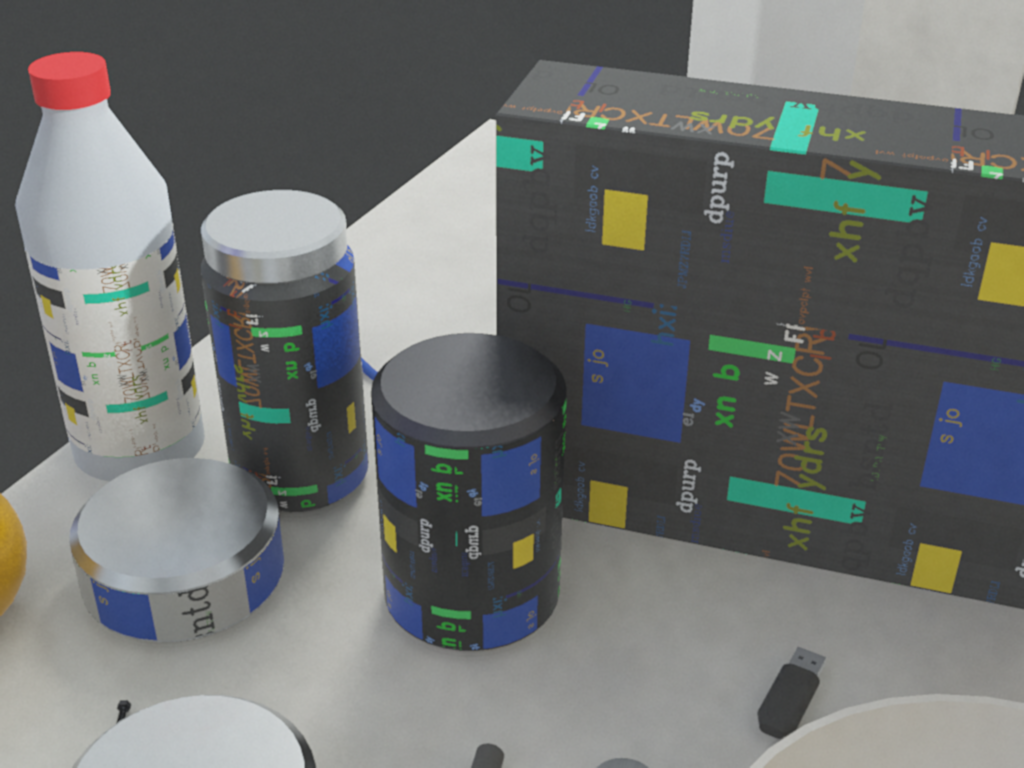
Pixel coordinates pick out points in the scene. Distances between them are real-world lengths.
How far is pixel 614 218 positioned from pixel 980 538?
200mm

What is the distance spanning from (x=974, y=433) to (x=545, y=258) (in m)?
0.181

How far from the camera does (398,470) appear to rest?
49.1 centimetres

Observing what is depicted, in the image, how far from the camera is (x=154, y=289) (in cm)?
57.9

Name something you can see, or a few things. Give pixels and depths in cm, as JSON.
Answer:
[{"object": "can", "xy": [177, 549], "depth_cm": 53.2}]

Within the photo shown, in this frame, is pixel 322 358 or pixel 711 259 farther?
pixel 322 358

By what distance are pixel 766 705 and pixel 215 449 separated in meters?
0.294

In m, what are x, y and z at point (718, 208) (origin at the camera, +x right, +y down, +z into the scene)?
(0.077, -0.066, 0.496)

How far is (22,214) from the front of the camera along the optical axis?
21.91 inches

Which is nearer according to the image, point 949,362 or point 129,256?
point 949,362

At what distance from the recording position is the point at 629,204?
0.506 meters

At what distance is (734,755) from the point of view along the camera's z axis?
19.36 inches

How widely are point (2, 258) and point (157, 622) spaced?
179.4 centimetres

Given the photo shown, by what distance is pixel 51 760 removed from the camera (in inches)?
19.22

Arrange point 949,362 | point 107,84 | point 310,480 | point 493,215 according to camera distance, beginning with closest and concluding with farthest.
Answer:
1. point 949,362
2. point 107,84
3. point 310,480
4. point 493,215

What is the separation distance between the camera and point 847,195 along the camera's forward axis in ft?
1.571

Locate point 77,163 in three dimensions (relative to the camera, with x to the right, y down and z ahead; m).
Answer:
(-0.178, -0.090, 0.544)

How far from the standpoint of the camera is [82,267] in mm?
558
